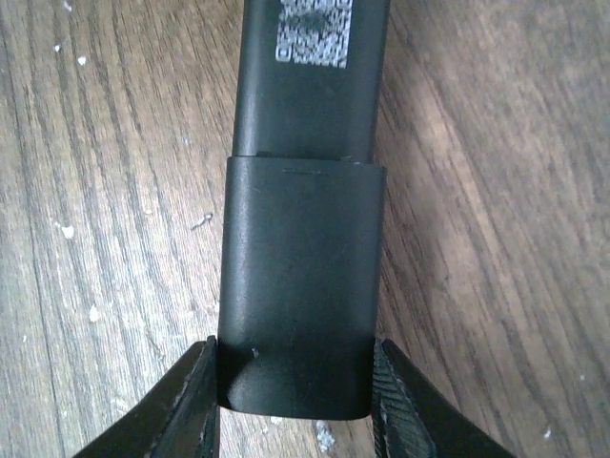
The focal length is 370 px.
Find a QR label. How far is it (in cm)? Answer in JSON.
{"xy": [315, 28], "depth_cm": 9.3}
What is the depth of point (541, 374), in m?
0.10
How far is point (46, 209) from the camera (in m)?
0.14
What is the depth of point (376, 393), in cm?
9.1
